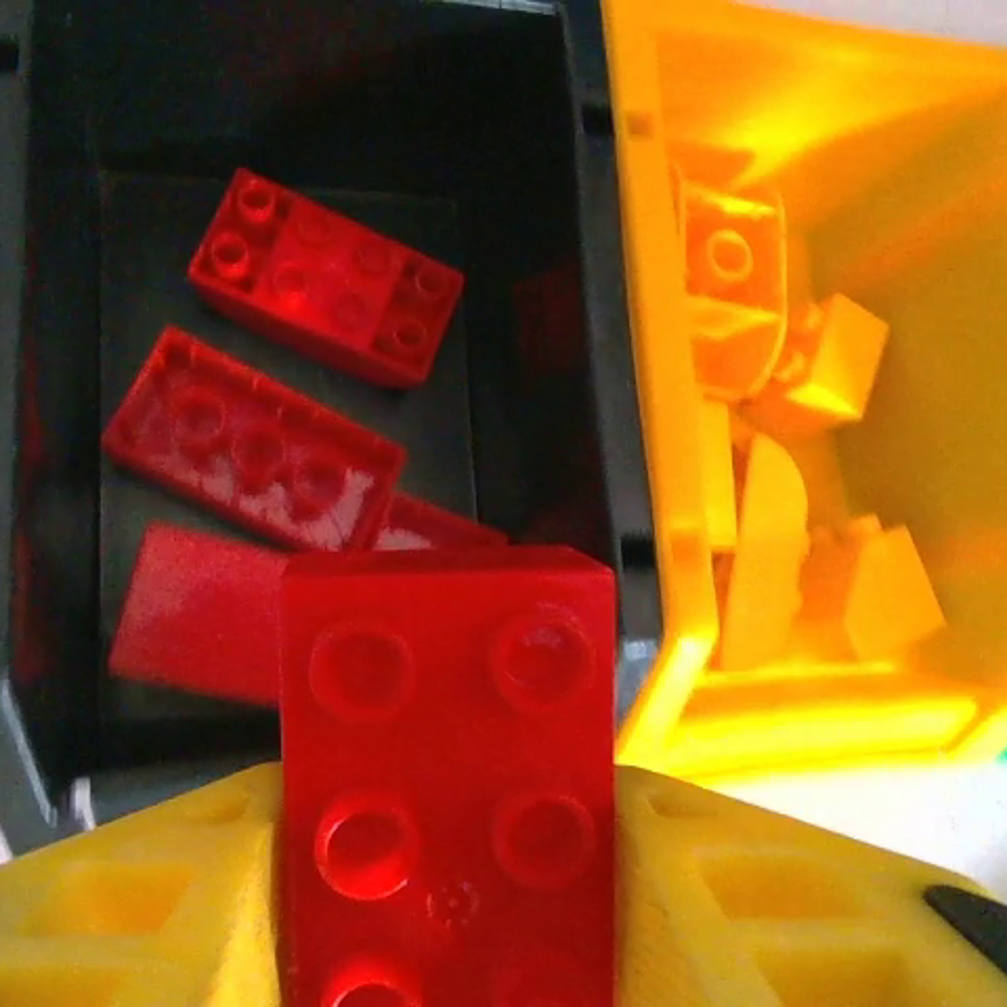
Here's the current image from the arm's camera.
| gripper opening for the longer red lego located at 301,273 | 3.5cm |
| the longer red lego located at 301,273 actual length | 6.4cm |
| d(the small red lego located at 445,680, the longer red lego located at 301,273) | 15.1cm |
| distance camera to the small red lego located at 445,680 | 7.7cm |
